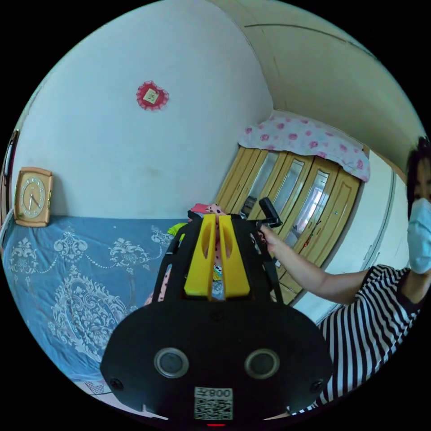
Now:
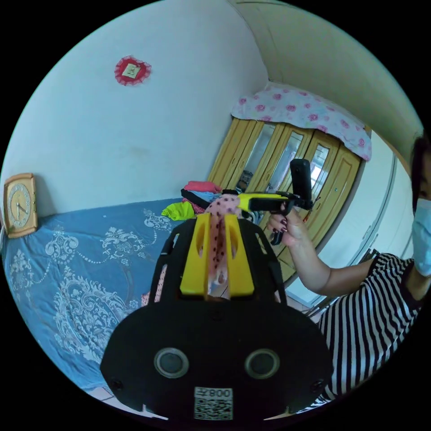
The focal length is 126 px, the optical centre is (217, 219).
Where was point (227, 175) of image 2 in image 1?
[232, 200]
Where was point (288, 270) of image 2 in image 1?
[289, 294]
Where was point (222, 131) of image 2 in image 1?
[229, 159]
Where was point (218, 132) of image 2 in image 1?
[225, 159]
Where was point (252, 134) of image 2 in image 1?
[257, 162]
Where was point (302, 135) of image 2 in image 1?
[303, 162]
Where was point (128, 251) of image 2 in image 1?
[134, 262]
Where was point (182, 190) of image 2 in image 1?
[189, 211]
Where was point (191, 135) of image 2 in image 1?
[200, 161]
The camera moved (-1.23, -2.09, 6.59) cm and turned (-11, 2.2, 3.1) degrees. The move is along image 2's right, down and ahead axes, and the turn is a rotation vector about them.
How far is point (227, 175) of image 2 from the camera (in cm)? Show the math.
In image 1: (232, 200)
Lens distortion: small
With the camera's turn undone = (232, 200) rotated by (11, -2.2, -3.1) degrees = (226, 174)
Parallax in x = 226 - 227 = -1 px, too small to triangulate
Depth ≈ 164.7 cm
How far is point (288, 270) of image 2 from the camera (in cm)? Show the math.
In image 1: (289, 294)
Lens distortion: too large to triangulate
Depth ≈ 147.4 cm
